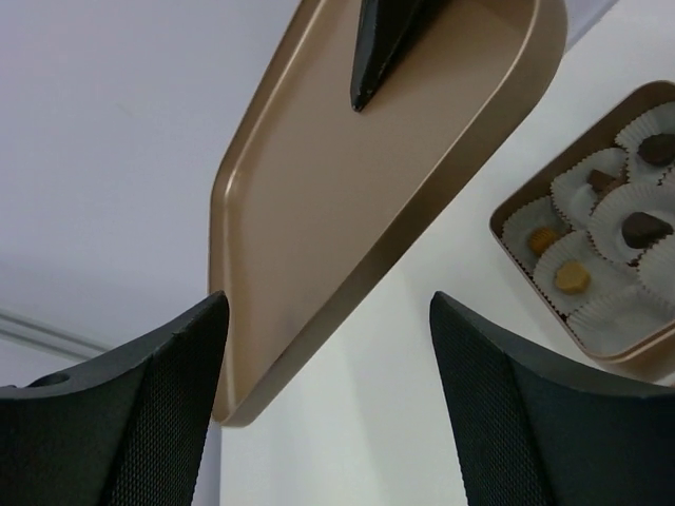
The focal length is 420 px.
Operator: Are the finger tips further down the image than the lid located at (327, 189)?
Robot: Yes
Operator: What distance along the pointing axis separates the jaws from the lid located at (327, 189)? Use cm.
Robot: 5.3 cm
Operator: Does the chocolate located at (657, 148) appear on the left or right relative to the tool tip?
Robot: Right
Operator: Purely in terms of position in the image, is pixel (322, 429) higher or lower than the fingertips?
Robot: Lower
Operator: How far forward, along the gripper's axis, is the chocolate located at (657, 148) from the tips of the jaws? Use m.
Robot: 0.205 m
